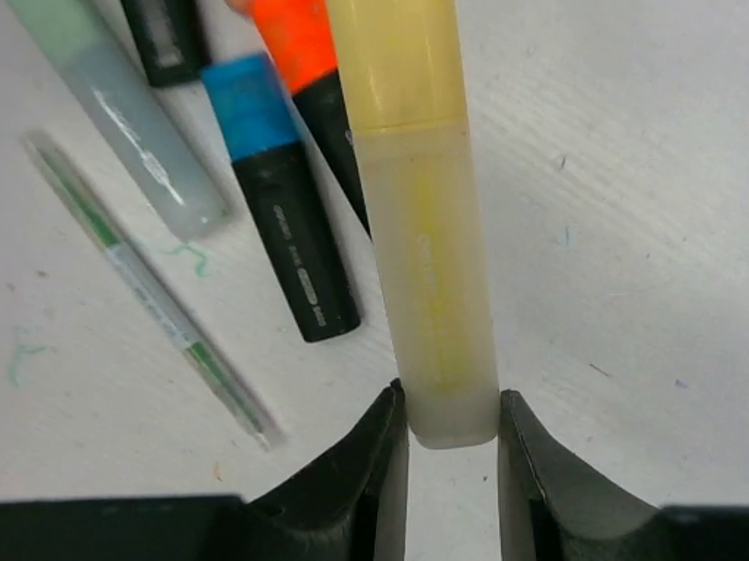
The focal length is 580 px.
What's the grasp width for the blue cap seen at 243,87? approx. 2.4 cm
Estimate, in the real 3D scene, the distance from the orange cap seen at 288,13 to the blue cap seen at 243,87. approx. 2.9 cm
